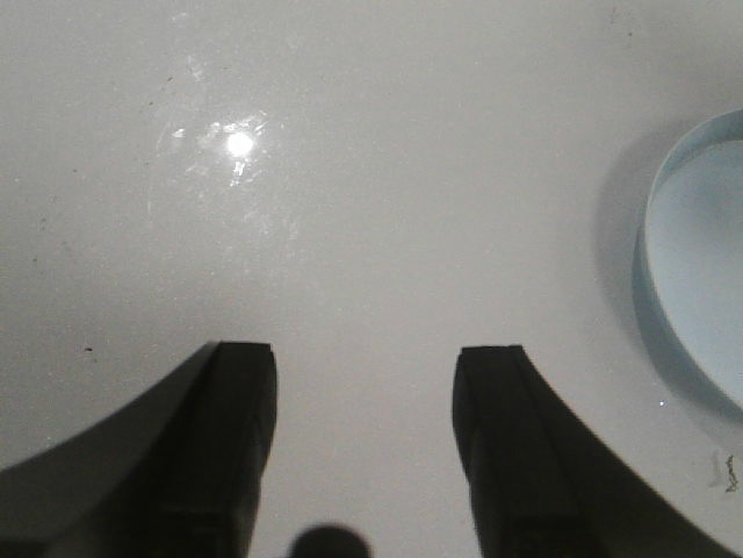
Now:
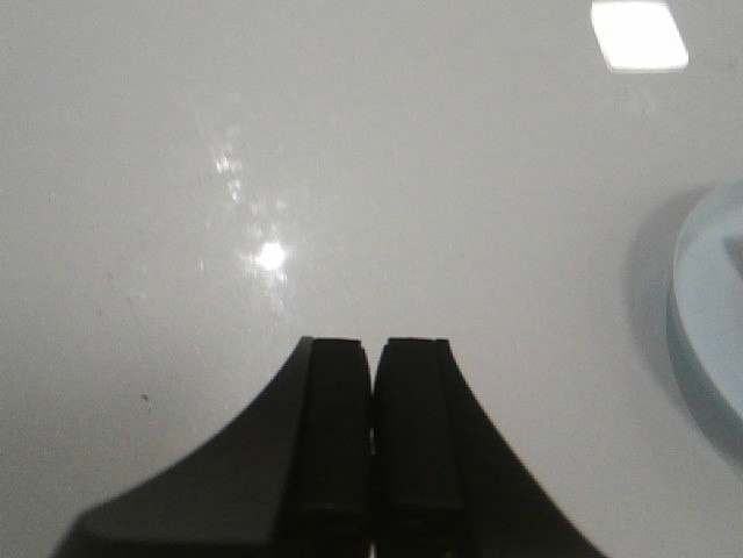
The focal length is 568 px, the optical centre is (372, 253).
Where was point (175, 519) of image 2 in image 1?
on the gripper
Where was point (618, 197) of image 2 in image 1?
[596, 126]
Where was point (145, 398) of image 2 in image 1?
[89, 349]
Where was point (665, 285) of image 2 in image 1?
[636, 224]
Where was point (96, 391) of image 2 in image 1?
[37, 343]
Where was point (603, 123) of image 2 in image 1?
[587, 39]
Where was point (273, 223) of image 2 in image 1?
[222, 156]
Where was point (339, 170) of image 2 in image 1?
[295, 93]
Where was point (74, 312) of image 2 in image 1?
[7, 257]
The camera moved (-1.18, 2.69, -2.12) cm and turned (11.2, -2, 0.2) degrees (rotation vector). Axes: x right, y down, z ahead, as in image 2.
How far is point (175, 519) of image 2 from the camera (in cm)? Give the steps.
Match in image 1: it moves with the camera, so can't triangulate
Estimated depth ~ 6.4 cm
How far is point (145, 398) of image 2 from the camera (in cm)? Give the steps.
Match in image 1: (89, 349)
Lens distortion: small
Corrected for the turn = (89, 349) rotated by (-11.2, 2, -0.2) degrees = (99, 467)
Disparity in y = 467 - 398 = 69 px
Pixels from centre = 467 - 253 = 214 px
Depth = (focal length * move down - pixels from centre * move ahead) / disparity = (568 * 2.69 - 214 * (-2.12)) / 69 = (1527.92 - (-453.68)) / 69 = 1981.6 / 69 = 28.7 cm
